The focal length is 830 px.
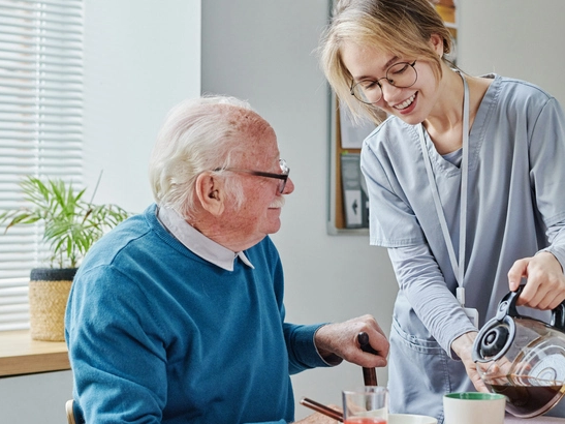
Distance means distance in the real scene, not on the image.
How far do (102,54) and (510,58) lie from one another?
1805 mm

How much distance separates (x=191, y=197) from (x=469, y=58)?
2.20 meters

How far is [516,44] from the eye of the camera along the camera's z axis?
11.9ft

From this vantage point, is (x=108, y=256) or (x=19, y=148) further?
(x=19, y=148)

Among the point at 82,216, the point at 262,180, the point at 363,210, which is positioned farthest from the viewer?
the point at 363,210

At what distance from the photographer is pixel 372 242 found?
1932mm

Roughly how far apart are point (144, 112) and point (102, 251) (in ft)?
4.25

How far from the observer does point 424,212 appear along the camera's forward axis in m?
1.85

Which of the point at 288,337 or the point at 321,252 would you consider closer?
the point at 288,337

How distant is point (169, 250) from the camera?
1.48 m

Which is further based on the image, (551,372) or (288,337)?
(288,337)

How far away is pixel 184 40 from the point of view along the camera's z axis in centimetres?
255

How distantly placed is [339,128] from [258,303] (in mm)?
1410

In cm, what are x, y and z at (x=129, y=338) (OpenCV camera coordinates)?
(-24, 20, 133)

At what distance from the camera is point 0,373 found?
217 centimetres

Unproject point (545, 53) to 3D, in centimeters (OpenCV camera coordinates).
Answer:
(120, -72, 377)

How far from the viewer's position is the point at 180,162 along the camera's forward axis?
4.92 ft

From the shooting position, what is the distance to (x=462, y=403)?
116 centimetres

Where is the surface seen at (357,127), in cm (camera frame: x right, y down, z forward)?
(27, -30, 294)

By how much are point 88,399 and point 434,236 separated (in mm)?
881

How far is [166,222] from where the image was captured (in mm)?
1522

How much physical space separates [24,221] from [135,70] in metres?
0.59

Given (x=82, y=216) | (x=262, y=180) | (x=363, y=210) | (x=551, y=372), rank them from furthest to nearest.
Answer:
(x=363, y=210) > (x=82, y=216) > (x=262, y=180) > (x=551, y=372)
